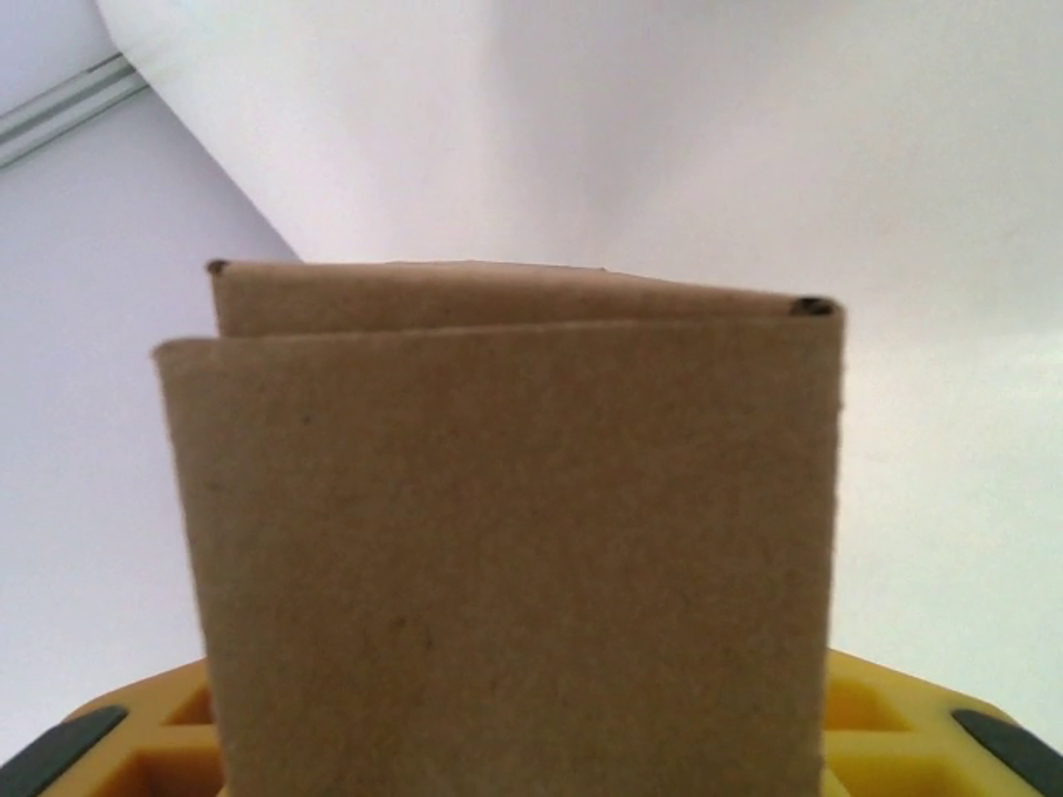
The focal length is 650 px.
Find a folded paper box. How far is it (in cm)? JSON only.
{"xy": [499, 548], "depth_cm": 5.0}
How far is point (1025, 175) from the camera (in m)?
0.124
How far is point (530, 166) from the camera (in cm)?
24.9
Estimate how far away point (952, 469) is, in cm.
19.3
